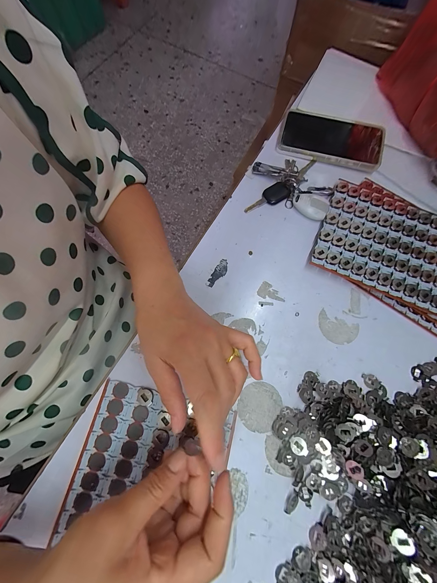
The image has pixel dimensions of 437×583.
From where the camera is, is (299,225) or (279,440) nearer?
(279,440)

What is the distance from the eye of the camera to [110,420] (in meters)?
0.25

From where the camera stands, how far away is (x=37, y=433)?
0.27m

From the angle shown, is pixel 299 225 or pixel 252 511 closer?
pixel 252 511

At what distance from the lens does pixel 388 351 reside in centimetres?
28.6

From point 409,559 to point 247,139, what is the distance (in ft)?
5.29

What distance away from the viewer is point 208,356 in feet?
0.59

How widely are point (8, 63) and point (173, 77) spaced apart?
1.92 metres

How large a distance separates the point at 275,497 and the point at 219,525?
12.2 cm

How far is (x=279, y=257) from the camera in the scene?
1.039ft

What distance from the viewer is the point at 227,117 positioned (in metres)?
1.50

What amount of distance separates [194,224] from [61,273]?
102.6cm

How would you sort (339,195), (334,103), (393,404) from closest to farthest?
(393,404)
(339,195)
(334,103)

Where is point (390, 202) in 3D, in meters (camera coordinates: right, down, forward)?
(0.255, -0.132, 0.325)

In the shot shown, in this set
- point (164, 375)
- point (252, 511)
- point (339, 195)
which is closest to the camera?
point (164, 375)

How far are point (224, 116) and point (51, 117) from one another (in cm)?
168.6

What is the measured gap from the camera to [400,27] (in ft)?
1.28

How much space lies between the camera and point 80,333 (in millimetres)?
278

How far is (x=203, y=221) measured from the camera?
1.21 metres

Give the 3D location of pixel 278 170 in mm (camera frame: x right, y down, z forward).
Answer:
(93, -189, 344)

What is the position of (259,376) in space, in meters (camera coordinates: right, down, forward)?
(0.042, 0.087, 0.225)

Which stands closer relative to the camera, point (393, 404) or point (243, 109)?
point (393, 404)

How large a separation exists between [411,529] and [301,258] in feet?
0.98
